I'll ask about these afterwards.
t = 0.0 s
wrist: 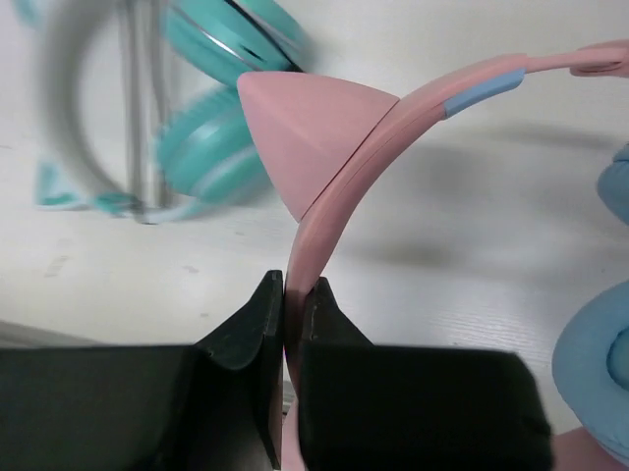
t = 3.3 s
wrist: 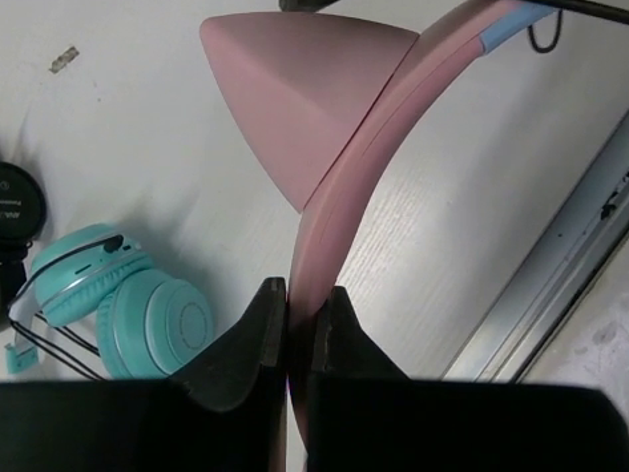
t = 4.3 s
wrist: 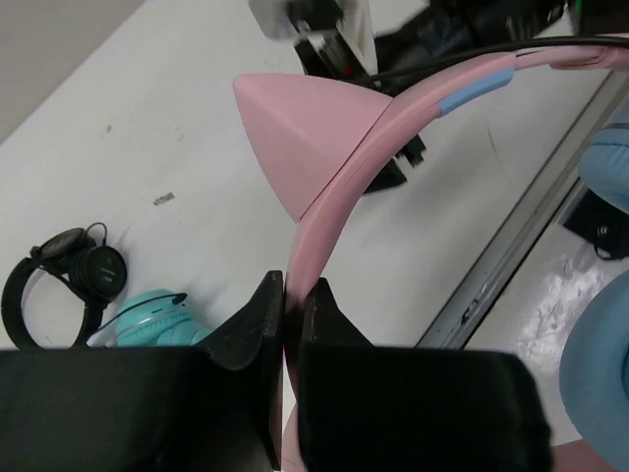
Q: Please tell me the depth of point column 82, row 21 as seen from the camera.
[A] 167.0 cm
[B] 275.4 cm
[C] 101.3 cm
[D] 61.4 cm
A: [D]
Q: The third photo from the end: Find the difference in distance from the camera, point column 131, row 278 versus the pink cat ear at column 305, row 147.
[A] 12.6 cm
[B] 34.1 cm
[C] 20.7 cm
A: [C]
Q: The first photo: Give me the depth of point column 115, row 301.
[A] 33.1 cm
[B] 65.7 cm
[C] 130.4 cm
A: [A]
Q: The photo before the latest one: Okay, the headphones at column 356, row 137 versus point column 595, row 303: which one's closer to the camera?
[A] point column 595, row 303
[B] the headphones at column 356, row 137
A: [B]
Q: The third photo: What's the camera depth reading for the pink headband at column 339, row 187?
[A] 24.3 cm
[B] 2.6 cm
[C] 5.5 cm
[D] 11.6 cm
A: [D]
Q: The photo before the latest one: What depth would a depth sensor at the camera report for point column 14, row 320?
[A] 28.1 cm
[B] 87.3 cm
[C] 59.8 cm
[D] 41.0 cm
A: [D]
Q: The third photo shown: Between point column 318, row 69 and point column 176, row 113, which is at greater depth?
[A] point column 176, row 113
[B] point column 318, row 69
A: [A]
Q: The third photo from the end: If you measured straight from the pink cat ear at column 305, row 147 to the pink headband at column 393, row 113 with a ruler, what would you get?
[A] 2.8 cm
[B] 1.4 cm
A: [A]
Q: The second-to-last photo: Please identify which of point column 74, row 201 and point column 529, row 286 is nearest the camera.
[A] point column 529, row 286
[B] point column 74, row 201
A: [A]
